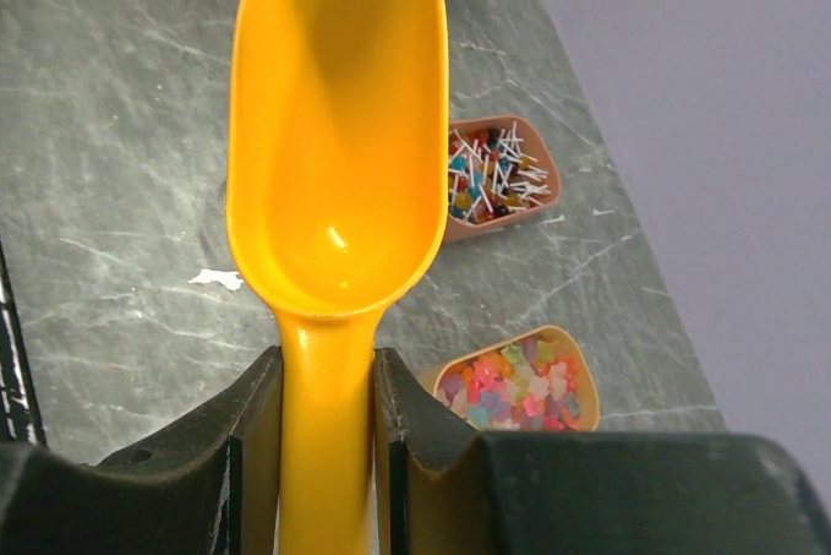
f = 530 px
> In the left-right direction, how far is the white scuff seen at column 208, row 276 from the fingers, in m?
0.094 meters to the left or so.
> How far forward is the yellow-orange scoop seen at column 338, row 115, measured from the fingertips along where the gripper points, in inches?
Close to 2.3 inches.
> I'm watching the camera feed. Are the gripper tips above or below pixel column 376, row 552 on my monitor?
In the picture, the gripper tips are above pixel column 376, row 552.
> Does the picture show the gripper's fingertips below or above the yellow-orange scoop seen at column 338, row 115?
In the picture, the gripper's fingertips are below the yellow-orange scoop seen at column 338, row 115.
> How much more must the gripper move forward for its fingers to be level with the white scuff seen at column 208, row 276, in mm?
159 millimeters.
